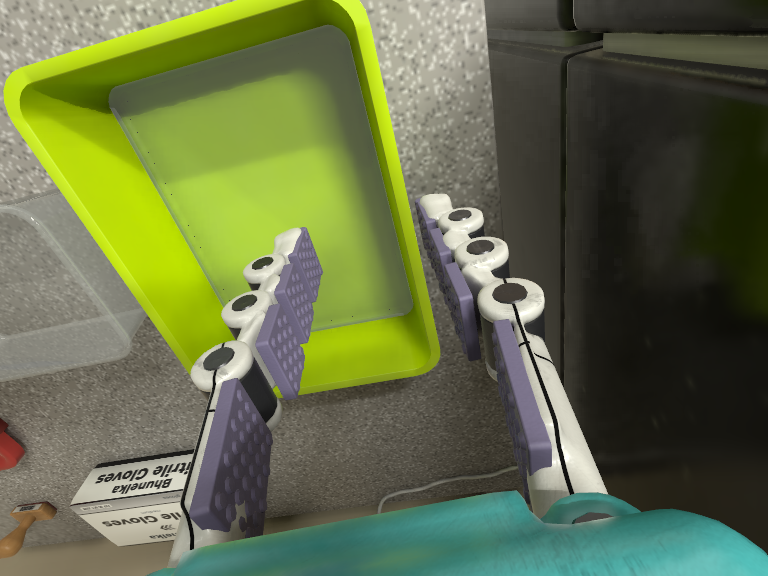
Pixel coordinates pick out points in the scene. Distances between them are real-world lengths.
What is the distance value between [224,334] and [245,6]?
301 millimetres

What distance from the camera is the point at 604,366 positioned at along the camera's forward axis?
32.0cm

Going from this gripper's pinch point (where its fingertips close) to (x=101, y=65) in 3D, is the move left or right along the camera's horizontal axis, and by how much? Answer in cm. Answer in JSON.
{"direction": "left", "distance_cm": 16.7}

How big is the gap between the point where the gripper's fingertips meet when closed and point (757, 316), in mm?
151

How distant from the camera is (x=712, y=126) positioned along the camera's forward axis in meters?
0.16

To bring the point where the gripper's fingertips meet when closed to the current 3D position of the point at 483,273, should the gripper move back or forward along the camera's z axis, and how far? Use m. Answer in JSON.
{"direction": "back", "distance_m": 0.044}

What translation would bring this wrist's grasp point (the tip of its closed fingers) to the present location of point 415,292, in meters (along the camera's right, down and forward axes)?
(0.033, 0.015, 0.194)

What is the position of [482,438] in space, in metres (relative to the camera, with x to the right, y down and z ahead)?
(0.139, 0.212, 0.563)

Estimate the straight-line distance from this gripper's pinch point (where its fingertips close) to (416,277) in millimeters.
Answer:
172

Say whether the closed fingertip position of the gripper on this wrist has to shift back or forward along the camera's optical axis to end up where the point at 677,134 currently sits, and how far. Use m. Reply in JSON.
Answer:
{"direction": "forward", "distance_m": 0.030}

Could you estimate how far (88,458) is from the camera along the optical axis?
59.6 centimetres

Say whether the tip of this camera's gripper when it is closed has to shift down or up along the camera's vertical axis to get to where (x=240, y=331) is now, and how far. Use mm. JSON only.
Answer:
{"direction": "down", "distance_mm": 23}

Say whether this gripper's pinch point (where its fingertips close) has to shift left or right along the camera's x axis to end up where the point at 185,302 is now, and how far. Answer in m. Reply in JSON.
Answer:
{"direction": "left", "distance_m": 0.179}

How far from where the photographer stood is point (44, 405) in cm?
53.2

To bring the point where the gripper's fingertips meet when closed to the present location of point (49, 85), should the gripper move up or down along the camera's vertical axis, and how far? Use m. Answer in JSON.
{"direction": "up", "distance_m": 0.120}

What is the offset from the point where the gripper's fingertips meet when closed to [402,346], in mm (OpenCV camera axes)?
(24, 69, 248)

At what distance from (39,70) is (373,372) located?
32.2 centimetres

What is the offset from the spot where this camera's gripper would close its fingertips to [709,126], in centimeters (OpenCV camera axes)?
(13.6, -5.3, 1.0)

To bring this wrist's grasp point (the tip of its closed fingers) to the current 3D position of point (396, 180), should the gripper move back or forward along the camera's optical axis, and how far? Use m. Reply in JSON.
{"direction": "forward", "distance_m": 0.126}

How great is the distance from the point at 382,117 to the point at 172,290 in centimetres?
24.4
